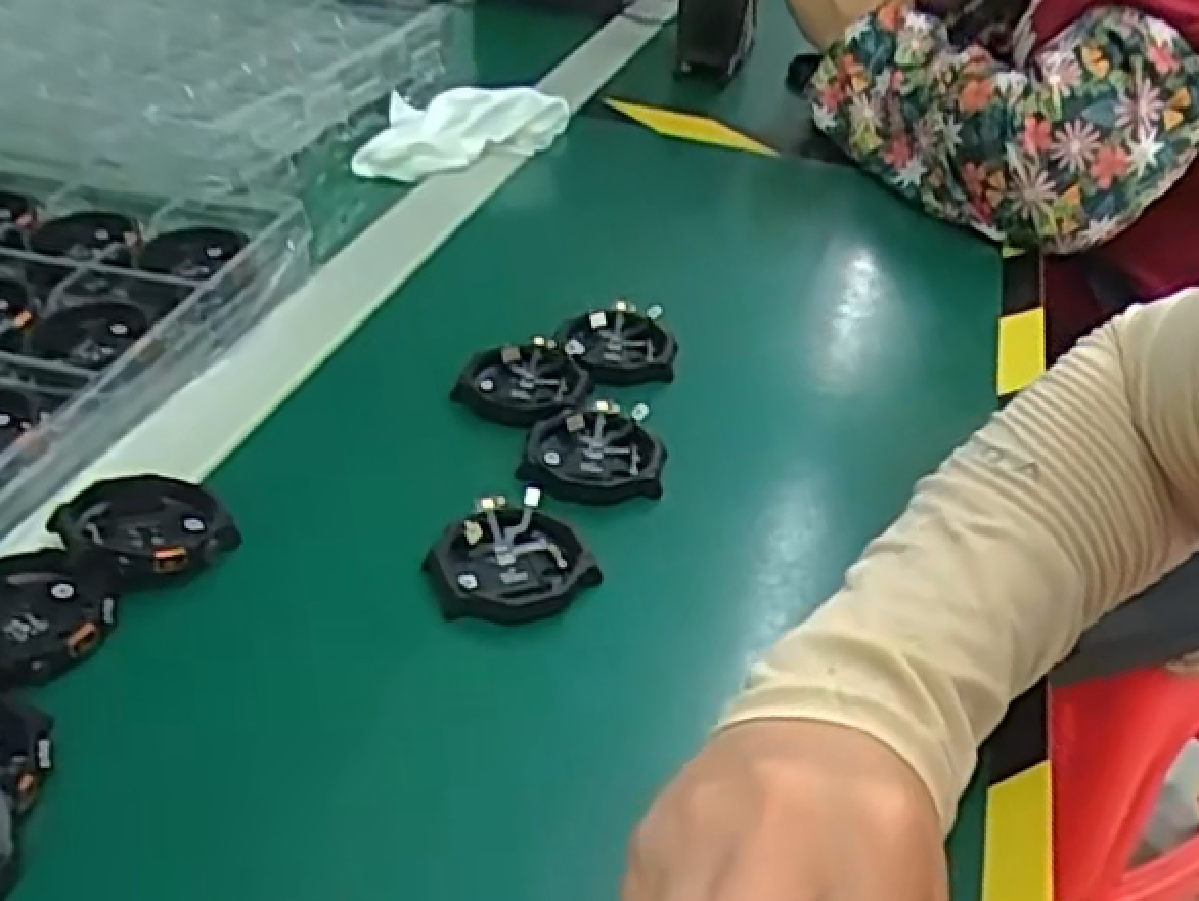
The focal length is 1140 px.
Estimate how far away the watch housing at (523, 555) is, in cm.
38.6
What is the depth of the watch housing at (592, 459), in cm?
43.3
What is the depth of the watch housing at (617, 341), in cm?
49.4
